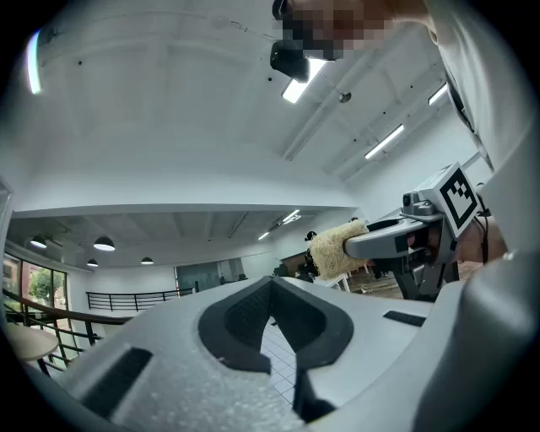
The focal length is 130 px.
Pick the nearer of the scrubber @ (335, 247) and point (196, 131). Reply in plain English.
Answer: Should be the scrubber @ (335, 247).
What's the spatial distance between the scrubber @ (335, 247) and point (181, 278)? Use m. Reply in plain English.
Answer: I'd say 6.42m.
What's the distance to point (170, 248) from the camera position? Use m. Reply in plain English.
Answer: Roughly 4.50m from the viewpoint.
